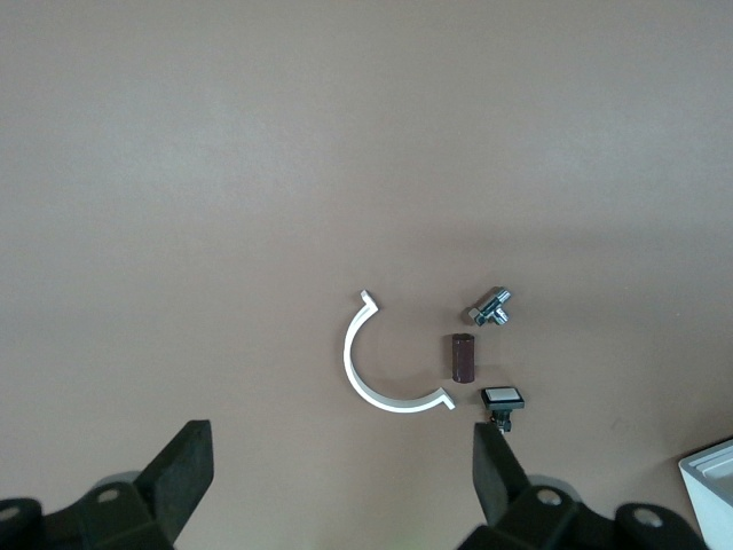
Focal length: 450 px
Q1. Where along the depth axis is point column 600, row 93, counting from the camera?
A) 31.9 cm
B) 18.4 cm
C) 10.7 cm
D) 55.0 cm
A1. D)

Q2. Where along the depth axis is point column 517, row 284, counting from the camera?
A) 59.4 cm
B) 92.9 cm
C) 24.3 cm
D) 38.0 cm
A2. A)

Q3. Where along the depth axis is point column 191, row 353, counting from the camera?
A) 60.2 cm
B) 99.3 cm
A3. A)

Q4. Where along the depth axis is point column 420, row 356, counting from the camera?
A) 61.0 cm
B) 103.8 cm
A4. A)

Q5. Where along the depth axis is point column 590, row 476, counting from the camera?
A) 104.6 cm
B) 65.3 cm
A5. B)

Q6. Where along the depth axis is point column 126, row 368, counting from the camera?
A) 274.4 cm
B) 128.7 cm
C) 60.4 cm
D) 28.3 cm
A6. C)

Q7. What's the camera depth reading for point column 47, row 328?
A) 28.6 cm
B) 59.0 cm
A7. B)

